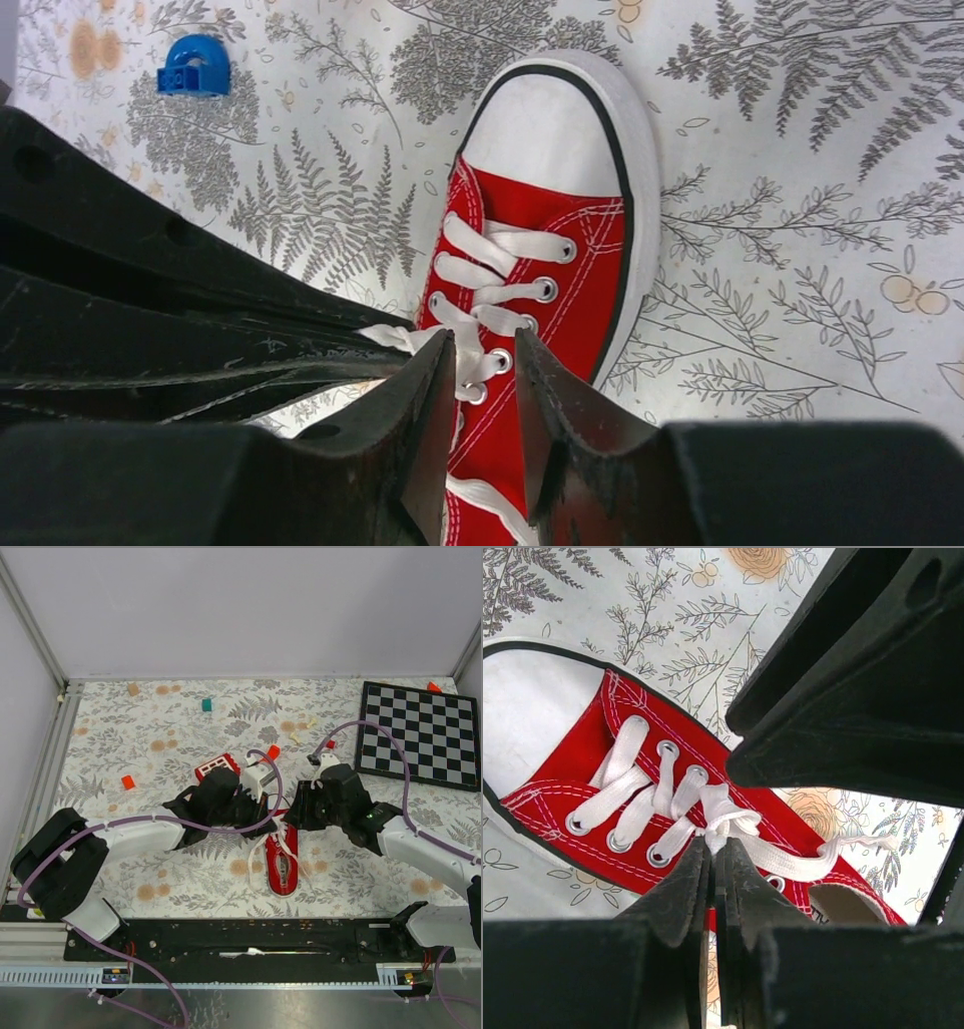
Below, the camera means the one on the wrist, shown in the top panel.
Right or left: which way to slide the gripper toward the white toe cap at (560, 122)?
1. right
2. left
1
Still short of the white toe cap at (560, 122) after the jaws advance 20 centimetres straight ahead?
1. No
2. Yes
1
